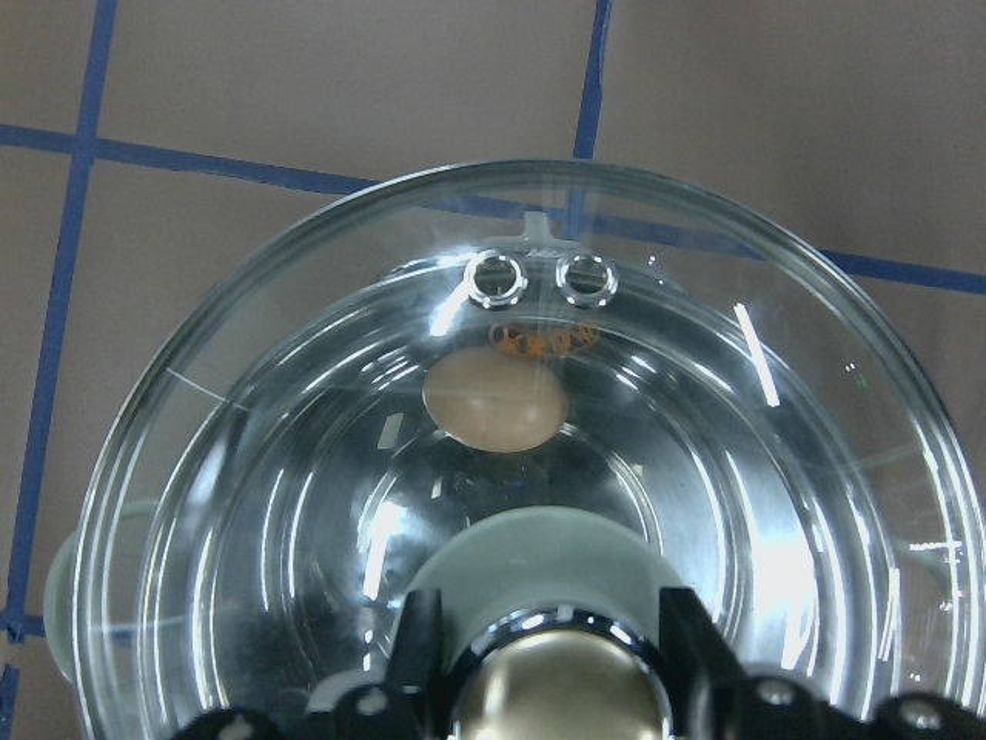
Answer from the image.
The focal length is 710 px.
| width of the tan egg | 58 millimeters |
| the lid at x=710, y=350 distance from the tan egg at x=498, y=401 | 83 millimeters |
